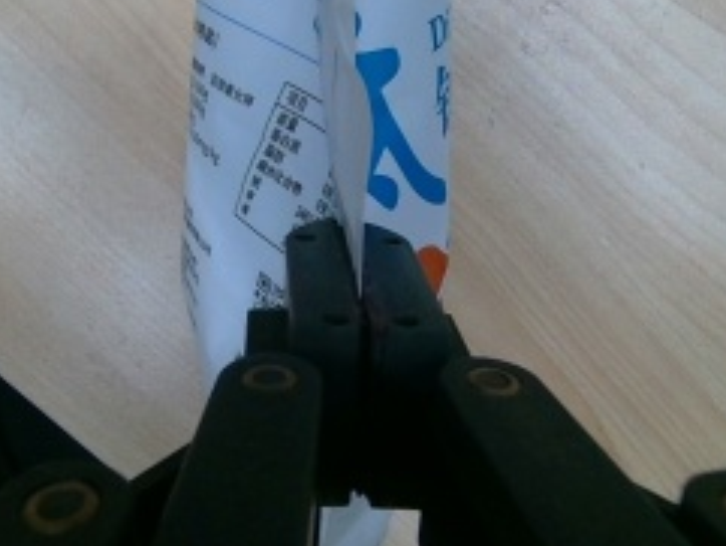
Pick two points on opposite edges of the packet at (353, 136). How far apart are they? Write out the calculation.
True span ≈ 6.2 cm
Edge pixels: (192, 135), (448, 138)
Span in pixels = √((448 − 192)² + (138 − 135)²) = 256 px
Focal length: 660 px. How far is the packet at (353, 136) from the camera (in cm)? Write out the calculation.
Distance from the camera = focal length × true span ÷ span in pixels = 660 × 6.2 ÷ 256 = 16.0 cm
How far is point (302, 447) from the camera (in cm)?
6.3
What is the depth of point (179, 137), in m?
0.22
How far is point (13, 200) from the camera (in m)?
0.22
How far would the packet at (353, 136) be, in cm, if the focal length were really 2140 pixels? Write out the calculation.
Distance from the camera = focal length × true span ÷ span in pixels = 2140 × 6.2 ÷ 256 = 51.8 cm
